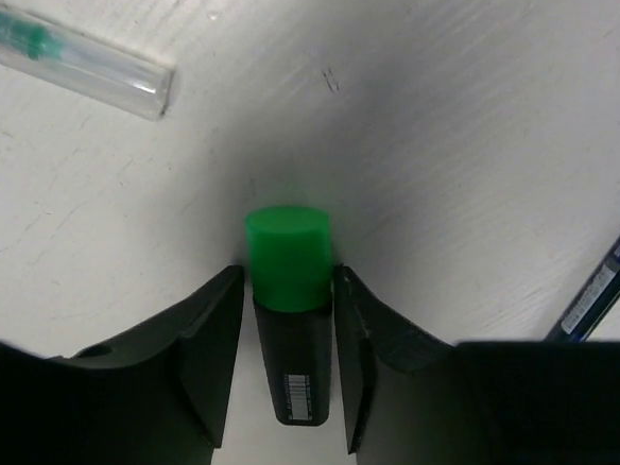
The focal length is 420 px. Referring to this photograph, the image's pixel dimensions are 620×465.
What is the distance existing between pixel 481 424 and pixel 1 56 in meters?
0.14

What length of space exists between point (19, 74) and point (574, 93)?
15.5 centimetres

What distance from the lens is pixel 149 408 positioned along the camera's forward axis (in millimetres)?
62

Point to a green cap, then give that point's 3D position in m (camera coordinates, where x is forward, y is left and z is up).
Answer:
(287, 256), at (0.127, 0.007, -0.007)

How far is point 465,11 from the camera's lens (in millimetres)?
106

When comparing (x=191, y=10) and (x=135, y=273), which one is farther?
(x=135, y=273)

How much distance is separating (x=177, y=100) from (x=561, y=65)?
10.6cm

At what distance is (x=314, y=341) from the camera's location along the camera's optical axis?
0.15 meters

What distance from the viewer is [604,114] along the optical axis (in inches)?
4.75

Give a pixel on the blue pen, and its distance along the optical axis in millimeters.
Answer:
[602,281], 147 millimeters

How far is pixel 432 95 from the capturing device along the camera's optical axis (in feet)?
0.38

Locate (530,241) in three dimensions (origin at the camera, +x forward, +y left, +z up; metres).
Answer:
(0.144, -0.076, -0.003)

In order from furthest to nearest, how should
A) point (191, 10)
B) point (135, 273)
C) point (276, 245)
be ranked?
point (135, 273) → point (276, 245) → point (191, 10)

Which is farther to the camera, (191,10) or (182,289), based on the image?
(182,289)

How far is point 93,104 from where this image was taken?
4.60 inches

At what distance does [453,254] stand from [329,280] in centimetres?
4.5

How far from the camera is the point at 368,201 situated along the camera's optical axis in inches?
5.32

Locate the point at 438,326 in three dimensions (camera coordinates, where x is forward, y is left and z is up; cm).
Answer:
(16.6, -5.1, -3.7)

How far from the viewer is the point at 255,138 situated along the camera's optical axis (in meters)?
0.12
